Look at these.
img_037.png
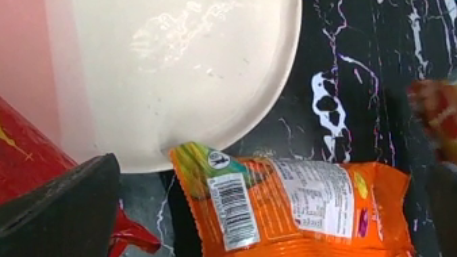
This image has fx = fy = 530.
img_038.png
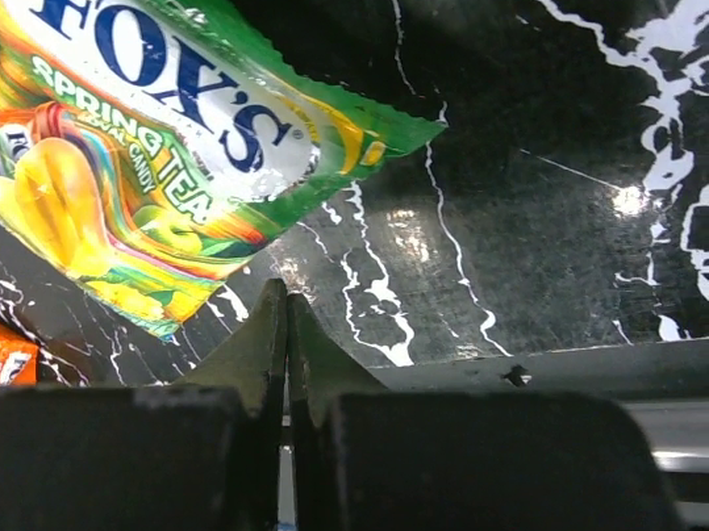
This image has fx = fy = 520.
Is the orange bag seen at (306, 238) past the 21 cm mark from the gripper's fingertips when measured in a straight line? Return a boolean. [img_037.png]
False
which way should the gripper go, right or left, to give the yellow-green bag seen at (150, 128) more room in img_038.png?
right
